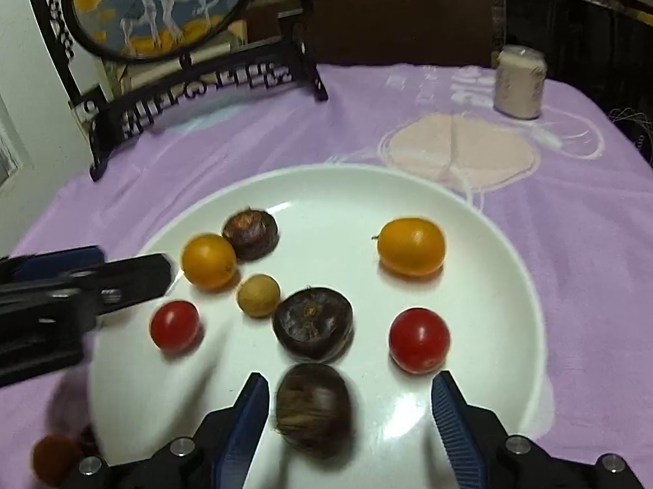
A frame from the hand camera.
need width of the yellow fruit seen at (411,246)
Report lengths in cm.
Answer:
3.9 cm
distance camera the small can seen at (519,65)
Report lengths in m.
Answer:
0.303 m
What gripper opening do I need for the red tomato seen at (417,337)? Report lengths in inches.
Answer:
1.1 in
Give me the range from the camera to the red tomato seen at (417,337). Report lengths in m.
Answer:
0.153 m
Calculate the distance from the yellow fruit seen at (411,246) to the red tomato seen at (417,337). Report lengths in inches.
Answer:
2.2 in
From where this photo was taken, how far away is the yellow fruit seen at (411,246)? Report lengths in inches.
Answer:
7.3 in
